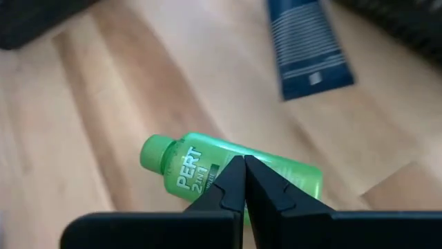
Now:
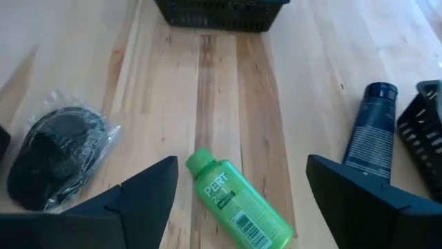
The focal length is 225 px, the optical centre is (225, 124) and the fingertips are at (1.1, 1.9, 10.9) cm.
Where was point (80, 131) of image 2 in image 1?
out of view
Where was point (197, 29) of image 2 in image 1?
[45, 34]
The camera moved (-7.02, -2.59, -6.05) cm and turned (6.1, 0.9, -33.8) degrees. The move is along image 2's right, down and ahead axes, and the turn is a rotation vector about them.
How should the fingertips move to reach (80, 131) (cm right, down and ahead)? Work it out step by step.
Same point in image 1: out of view, so can't triangulate
Estimated depth ≈ 20.3 cm
Right of the camera = (x - centre x) × depth / focal length = (80 - 225) × 20.3 / 225 = -13.1 cm
Down from the camera = (y - centre y) × depth / focal length = (131 - 124) × 20.3 / 225 = 0.6 cm
Offset = (right, down, depth) - fingertips = (-13.1, 0.6, 20.3) - (1.1, 1.9, 10.9) = (-14.2, -1.3, 9.4) cm
Would closing now pinch that exact spot? no
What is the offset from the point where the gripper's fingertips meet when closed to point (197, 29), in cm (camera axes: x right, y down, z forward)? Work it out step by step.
Same point in image 1: (45, 34)
Lens distortion: small
With the camera's turn undone = (45, 34) rotated by (-6.1, -0.9, 33.8) degrees = (120, -22)
Shift in x = 120 - 197 = -77 px
Pixels from centre = 120 - 225 = -105 px
Depth = (focal length × move right - pixels from centre × move ahead) / shift = (225 × (-7.02) - (-105) × (-6.05)) / (-77) = (-1579.5 - 635.25) / (-77) = -2214.75 / (-77) = 28.8 cm
Right of the camera = (x - centre x) × depth / focal length = (197 - 225) × 28.8 / 225 = -3.6 cm
Down from the camera = (y - centre y) × depth / focal length = (29 - 124) × 28.8 / 225 = -12.2 cm
Offset = (right, down, depth) - fingertips = (-3.6, -12.2, 28.8) - (1.1, 1.9, 10.9) = (-4.7, -14.1, 17.9) cm
Would closing now pinch that exact spot? no
